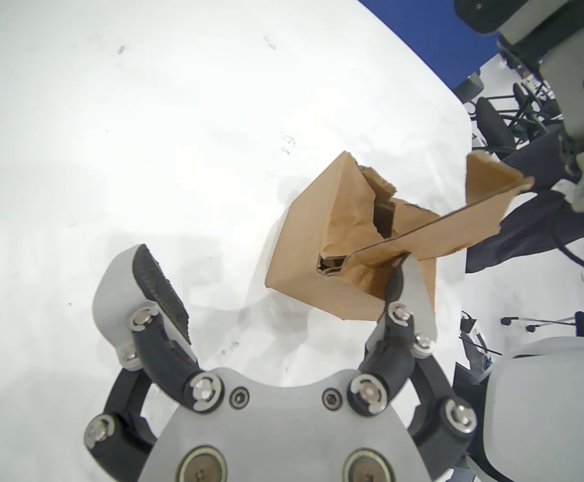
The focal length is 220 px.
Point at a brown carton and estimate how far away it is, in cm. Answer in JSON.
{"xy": [345, 228], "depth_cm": 12.1}
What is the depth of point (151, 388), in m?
0.128
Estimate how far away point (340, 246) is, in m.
0.115
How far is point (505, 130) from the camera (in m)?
1.321
